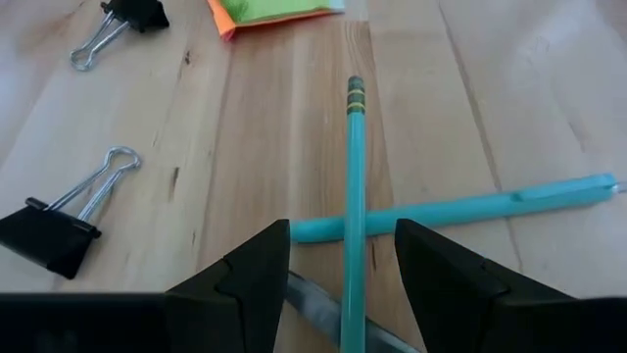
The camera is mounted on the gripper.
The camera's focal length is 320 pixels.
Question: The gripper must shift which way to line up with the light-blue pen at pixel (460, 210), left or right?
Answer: Looks like right.

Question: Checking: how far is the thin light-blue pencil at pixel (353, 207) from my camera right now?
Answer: Close to 12 cm.

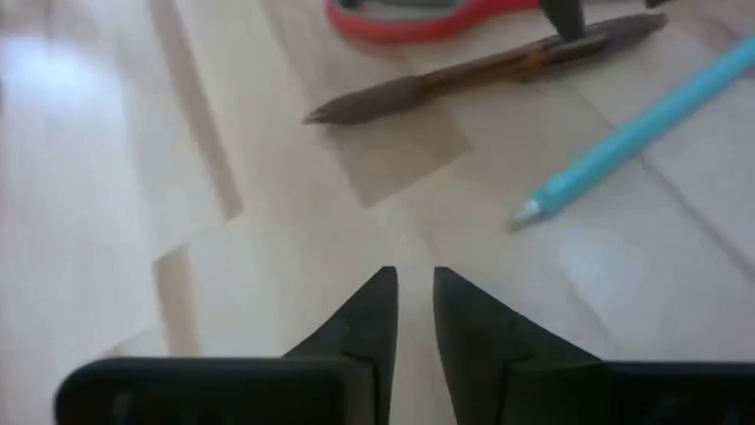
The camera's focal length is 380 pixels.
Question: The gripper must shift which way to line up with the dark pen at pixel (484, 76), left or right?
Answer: Looks like right.

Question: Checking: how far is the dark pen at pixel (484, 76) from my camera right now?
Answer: Close to 15 cm.

